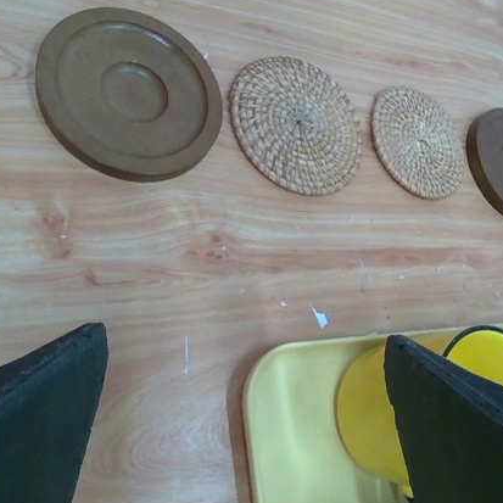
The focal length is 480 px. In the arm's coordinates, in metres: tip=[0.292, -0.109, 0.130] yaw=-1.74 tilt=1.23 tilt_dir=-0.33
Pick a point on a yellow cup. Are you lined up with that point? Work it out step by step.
Yellow cup: pixel (488, 351)
Spot straight below the gripper: (153, 380)
Gap right in the image ≈ 0.162 m
Gap up in the image ≈ 0.020 m
Image right, in the arm's axes = (cos(yaw), sin(yaw)) = (cos(-1.74), sin(-1.74)) = (-0.168, -0.986)
Image up, in the arm's axes = (-sin(yaw), cos(yaw)) = (0.986, -0.168)
Move = gap right · image right + gap up · image up = 0.162 · (-0.168, -0.986) + 0.020 · (0.986, -0.168) = (-0.007, -0.163) m
Goal = tip + move = (0.292, -0.109) + (-0.007, -0.163) = (0.285, -0.272) m
Distance to move = √((-0.007)² + (-0.163)²) = 0.163 m
Lined up (within 0.02 m)? 0.163 ≥ 0.02, so no
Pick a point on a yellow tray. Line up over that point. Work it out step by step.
Yellow tray: pixel (309, 490)
Spot straight below the gripper: (153, 380)
Gap right in the image ≈ 0.096 m
Gap up in the image ≈ -0.056 m
Image right, in the arm's axes = (cos(yaw), sin(yaw)) = (cos(-1.74), sin(-1.74)) = (-0.168, -0.986)
Image up, in the arm's axes = (-sin(yaw), cos(yaw)) = (0.986, -0.168)
Move = gap right · image right + gap up · image up = 0.096 · (-0.168, -0.986) + (-0.056) · (0.986, -0.168) = (-0.071, -0.085) m
Goal = tip + move = (0.292, -0.109) + (-0.071, -0.085) = (0.221, -0.194) m
Distance to move = √((-0.071)² + (-0.085)²) = 0.111 m
Already lined up (within 0.02 m)? 0.111 ≥ 0.02, so no
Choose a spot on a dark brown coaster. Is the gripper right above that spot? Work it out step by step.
Dark brown coaster: pixel (129, 94)
Spot straight below the gripper: (153, 380)
Gap right in the image ≈ -0.033 m
Gap up in the image ≈ 0.164 m
Image right, in the arm's axes = (cos(yaw), sin(yaw)) = (cos(-1.74), sin(-1.74)) = (-0.168, -0.986)
Image up, in the arm's axes = (-sin(yaw), cos(yaw)) = (0.986, -0.168)
Move = gap right · image right + gap up · image up = -0.033 · (-0.168, -0.986) + 0.164 · (0.986, -0.168) = (0.167, 0.005) m
Goal = tip + move = (0.292, -0.109) + (0.167, 0.005) = (0.459, -0.104) m
Distance to move = √(0.167² + 0.005²) = 0.167 m
Lined up (within 0.02 m)? 0.167 ≥ 0.02, so no
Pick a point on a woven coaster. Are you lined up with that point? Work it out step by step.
Woven coaster: pixel (296, 128)
Spot straight below the gripper: (153, 380)
Gap right in the image ≈ 0.082 m
Gap up in the image ≈ 0.178 m
Image right, in the arm's axes = (cos(yaw), sin(yaw)) = (cos(-1.74), sin(-1.74)) = (-0.168, -0.986)
Image up, in the arm's axes = (-sin(yaw), cos(yaw)) = (0.986, -0.168)
Move = gap right · image right + gap up · image up = 0.082 · (-0.168, -0.986) + 0.178 · (0.986, -0.168) = (0.162, -0.111) m
Goal = tip + move = (0.292, -0.109) + (0.162, -0.111) = (0.454, -0.220) m
Distance to move = √(0.162² + (-0.111)²) = 0.196 m
Lined up (within 0.02 m)? 0.196 ≥ 0.02, so no
